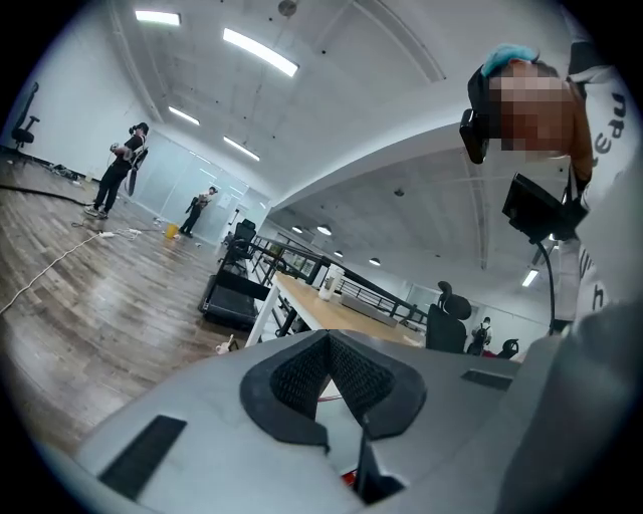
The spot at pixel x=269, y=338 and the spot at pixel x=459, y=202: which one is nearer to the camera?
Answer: Of the spot at pixel x=269, y=338 and the spot at pixel x=459, y=202, the shallower in depth is the spot at pixel x=269, y=338.
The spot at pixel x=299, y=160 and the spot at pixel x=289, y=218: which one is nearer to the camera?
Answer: Of the spot at pixel x=299, y=160 and the spot at pixel x=289, y=218, the shallower in depth is the spot at pixel x=299, y=160.
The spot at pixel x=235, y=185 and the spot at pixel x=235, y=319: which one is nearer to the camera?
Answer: Of the spot at pixel x=235, y=185 and the spot at pixel x=235, y=319, the shallower in depth is the spot at pixel x=235, y=319.
